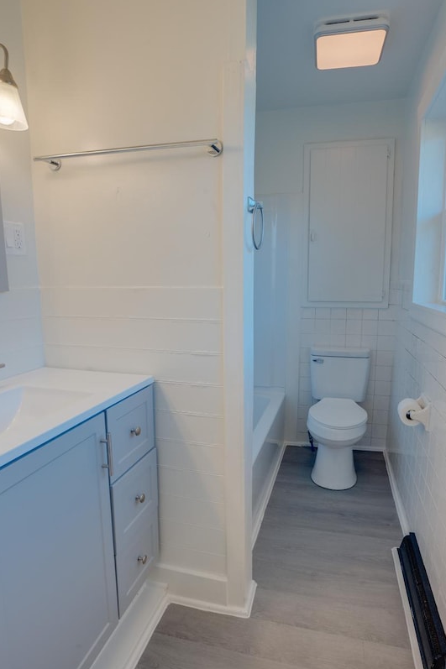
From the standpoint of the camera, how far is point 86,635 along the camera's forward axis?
114 cm

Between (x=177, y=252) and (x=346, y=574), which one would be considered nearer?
(x=177, y=252)

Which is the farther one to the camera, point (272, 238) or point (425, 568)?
point (272, 238)

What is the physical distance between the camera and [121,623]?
1.42 m

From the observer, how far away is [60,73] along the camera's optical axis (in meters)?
1.49

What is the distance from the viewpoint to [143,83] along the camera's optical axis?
141 cm

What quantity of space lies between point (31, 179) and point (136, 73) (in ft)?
1.89

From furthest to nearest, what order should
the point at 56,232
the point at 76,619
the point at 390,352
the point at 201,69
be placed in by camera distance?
the point at 390,352
the point at 56,232
the point at 201,69
the point at 76,619

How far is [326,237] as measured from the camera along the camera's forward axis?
2777 mm

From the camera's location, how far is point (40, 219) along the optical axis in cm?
160

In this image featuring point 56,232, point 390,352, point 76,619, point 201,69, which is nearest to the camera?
point 76,619

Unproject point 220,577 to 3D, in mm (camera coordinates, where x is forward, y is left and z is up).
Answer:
(1545, 9, -979)

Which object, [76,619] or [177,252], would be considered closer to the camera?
[76,619]

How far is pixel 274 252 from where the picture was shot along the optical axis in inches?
113

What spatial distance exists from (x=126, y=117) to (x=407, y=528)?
2.27 metres

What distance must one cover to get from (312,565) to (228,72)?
2042 mm

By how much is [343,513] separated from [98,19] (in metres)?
2.53

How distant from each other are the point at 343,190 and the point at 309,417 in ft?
5.24

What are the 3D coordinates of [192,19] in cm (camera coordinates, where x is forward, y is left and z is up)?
(132, 10, 105)

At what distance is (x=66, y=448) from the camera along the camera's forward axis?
107cm

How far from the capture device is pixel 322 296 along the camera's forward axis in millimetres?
2832

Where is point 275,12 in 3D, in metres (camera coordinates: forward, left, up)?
(1.79, -0.24, 1.47)

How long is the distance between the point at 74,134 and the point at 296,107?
1.83 metres
